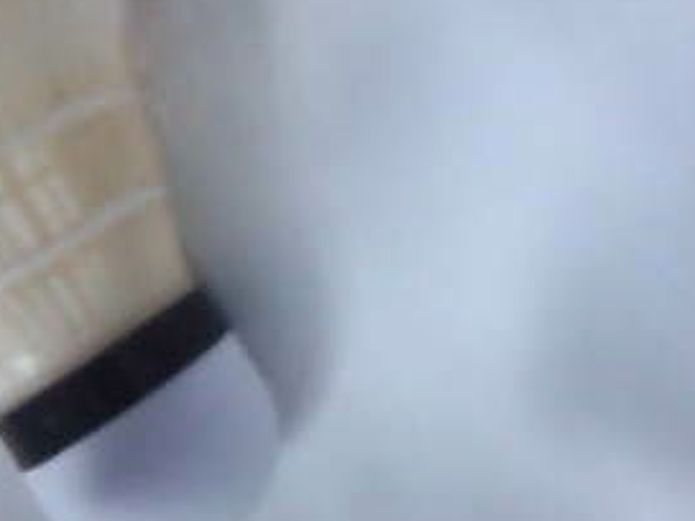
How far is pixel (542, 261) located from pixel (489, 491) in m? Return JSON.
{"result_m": 0.025}
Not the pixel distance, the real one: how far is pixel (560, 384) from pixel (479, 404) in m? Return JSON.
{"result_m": 0.009}
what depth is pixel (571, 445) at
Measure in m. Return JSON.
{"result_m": 0.122}
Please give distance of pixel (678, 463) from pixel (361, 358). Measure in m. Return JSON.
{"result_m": 0.035}
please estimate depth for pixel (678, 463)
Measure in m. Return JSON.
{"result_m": 0.117}
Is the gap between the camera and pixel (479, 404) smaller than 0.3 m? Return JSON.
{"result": true}
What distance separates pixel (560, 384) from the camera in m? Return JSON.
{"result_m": 0.121}
